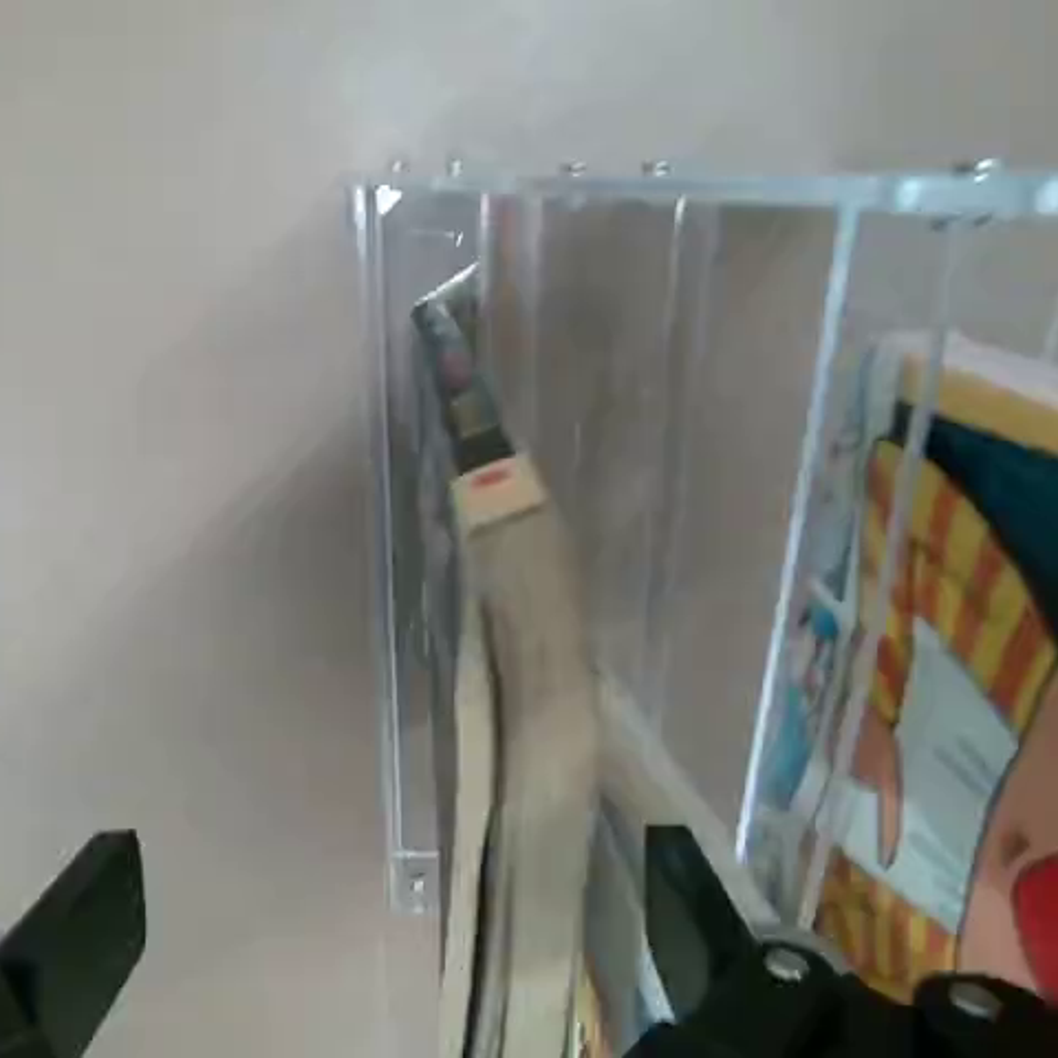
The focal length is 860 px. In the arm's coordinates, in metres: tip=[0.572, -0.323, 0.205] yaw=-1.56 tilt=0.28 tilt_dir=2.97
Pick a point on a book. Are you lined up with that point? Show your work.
Book: pixel (512, 662)
Spot straight below the gripper: (452, 479)
Gap right in the image ≈ 0.020 m
Gap up in the image ≈ 0.049 m (measured parallel to the ground, though from here the point appears below the landing spot)
Image right, in the arm's axes = (cos(yaw), sin(yaw)) = (cos(-1.56), sin(-1.56)) = (0.011, -1.000)
Image up, in the arm's axes = (-sin(yaw), cos(yaw)) = (1.000, 0.011)
Move = gap right × image right + gap up × image up = 0.020 × (0.011, -1.000) + 0.049 × (1.000, 0.011) = (0.049, -0.019) m
Goal = tip + move = (0.572, -0.323) + (0.049, -0.019) = (0.621, -0.342) m
Length of the move = √(0.049² + (-0.019)²) = 0.053 m
Lined up (within 0.02 m)? 0.053 ≥ 0.02, so no
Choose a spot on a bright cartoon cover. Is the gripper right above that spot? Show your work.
Bright cartoon cover: pixel (933, 686)
Spot straight below the gripper: (452, 479)
Gap right in the image ≈ 0.085 m
Gap up in the image ≈ 0.036 m (measured parallel to the ground, though from here the point appears below the landing spot)
Image right, in the arm's axes = (cos(yaw), sin(yaw)) = (cos(-1.56), sin(-1.56)) = (0.011, -1.000)
Image up, in the arm's axes = (-sin(yaw), cos(yaw)) = (1.000, 0.011)
Move = gap right × image right + gap up × image up = 0.085 × (0.011, -1.000) + 0.036 × (1.000, 0.011) = (0.037, -0.085) m
Goal = tip + move = (0.572, -0.323) + (0.037, -0.085) = (0.609, -0.408) m
Length of the move = √(0.037² + (-0.085)²) = 0.093 m
Lined up (within 0.02 m)? 0.093 ≥ 0.02, so no
